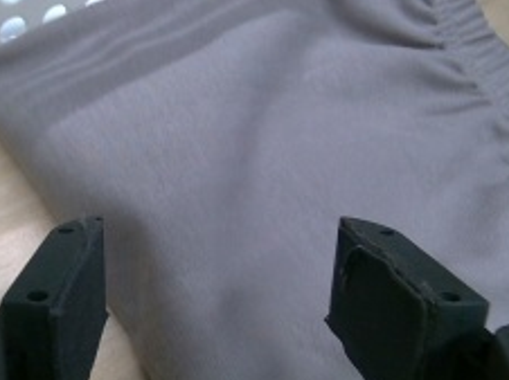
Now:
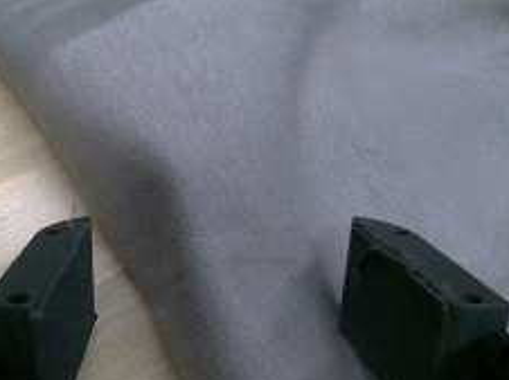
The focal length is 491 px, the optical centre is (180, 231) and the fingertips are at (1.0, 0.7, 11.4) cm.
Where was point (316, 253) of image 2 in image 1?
[268, 286]
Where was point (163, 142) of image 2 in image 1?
[136, 204]
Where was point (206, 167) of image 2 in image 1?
[170, 222]
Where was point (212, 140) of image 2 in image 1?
[176, 200]
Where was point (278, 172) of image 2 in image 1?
[230, 222]
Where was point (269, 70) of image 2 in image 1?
[221, 140]
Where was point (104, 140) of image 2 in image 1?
[90, 203]
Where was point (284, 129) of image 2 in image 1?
[236, 187]
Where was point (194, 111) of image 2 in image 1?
[161, 177]
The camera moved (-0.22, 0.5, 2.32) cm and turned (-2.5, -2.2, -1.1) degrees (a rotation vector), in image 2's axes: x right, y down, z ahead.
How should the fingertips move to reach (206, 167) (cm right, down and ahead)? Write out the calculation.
In image 1: (170, 222)
Lens distortion: small
Without the rotation = (170, 222) rotated by (2.5, 2.2, 1.1) degrees = (189, 201)
Parallax in y = 201 − 167 = 34 px
Pixels from centre = 201 − 231 = -30 px
Depth = (focal length × move down − pixels from centre × move ahead) / parallax = (491 × 0.5 − (-30) × 2.32) / 34 = (245.5 − (-69.6)) / 34 = 315.1 / 34 = 9.3 cm
Right of the camera = (x − centre x) × depth / focal length = (206 − 180) × 9.3 / 491 = 0.5 cm
Down from the camera = (y − centre y) × depth / focal length = (167 − 231) × 9.3 / 491 = -1.2 cm
Offset = (right, down, depth) − fingertips = (0.5, -1.2, 9.3) − (1.0, 0.7, 11.4) = (-0.5, -1.9, -2.1) cm
If I closed now, would that point be between the fingertips? no
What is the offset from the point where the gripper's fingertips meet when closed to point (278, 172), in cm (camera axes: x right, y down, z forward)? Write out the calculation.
In image 1: (230, 222)
Lens distortion: small
Without the rotation = (230, 222) rotated by (2.5, 2.2, 1.1) degrees = (250, 202)
Parallax in y = 202 − 172 = 30 px
Pixels from centre = 202 − 231 = -29 px
Depth = (focal length × move down − pixels from centre × move ahead) / parallax = (491 × 0.5 − (-29) × 2.32) / 30 = (245.5 − (-67.28)) / 30 = 312.78 / 30 = 10.4 cm
Right of the camera = (x − centre x) × depth / focal length = (278 − 180) × 10.4 / 491 = 2.1 cm
Down from the camera = (y − centre y) × depth / focal length = (172 − 231) × 10.4 / 491 = -1.2 cm
Offset = (right, down, depth) − fingertips = (2.1, -1.2, 10.4) − (1.0, 0.7, 11.4) = (1.1, -1.9, -1.0) cm
If I closed now, would that point be between the fingertips? no
